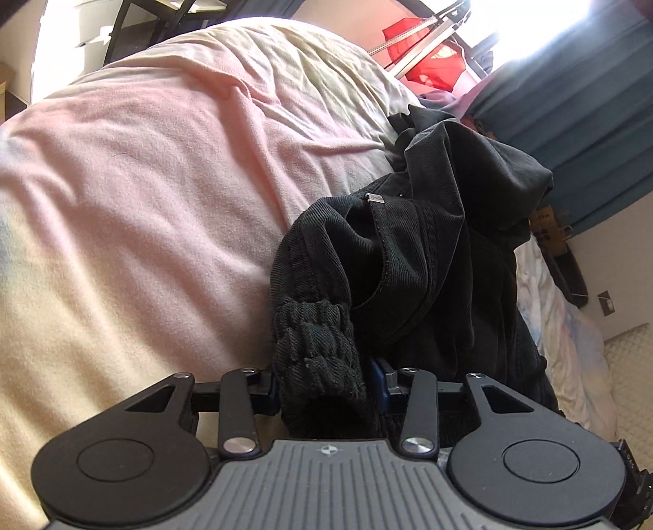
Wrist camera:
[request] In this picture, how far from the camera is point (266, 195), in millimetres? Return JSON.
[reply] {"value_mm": 201}
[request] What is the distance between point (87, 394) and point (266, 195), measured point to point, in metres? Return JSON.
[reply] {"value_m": 0.16}
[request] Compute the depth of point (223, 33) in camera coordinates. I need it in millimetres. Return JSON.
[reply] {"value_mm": 269}
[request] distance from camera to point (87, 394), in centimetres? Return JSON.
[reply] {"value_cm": 10}
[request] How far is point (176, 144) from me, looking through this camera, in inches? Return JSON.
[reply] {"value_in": 7}
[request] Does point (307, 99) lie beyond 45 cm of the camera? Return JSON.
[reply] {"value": false}
